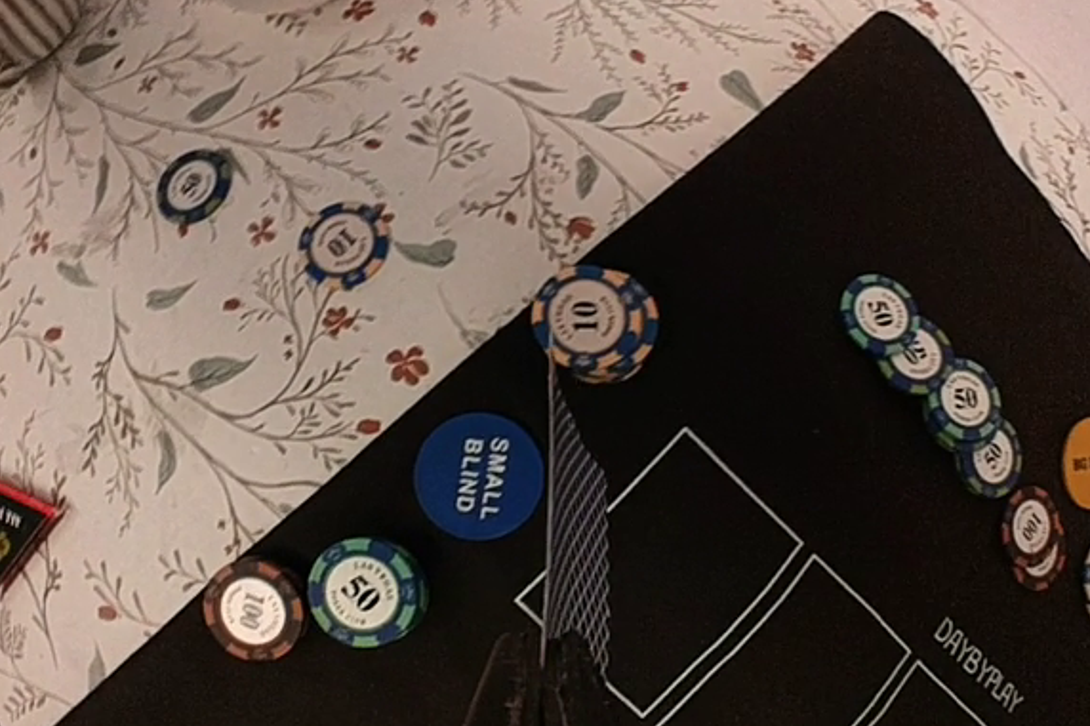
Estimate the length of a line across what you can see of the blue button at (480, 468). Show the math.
Real size: about 4.7 cm
Endpoints: (480, 414), (480, 540)
Size in pixels = 540 - 414 = 126 px
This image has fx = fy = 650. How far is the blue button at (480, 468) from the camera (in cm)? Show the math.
Depth = focal length * real size / size in pixels = 650 * 4.7 / 126 = 24.2 cm
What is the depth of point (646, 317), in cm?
23.9
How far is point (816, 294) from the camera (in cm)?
26.9
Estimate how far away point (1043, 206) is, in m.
0.286
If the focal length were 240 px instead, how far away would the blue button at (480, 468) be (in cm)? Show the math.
Depth = focal length * real size / size in pixels = 240 * 4.7 / 126 = 9.0 cm
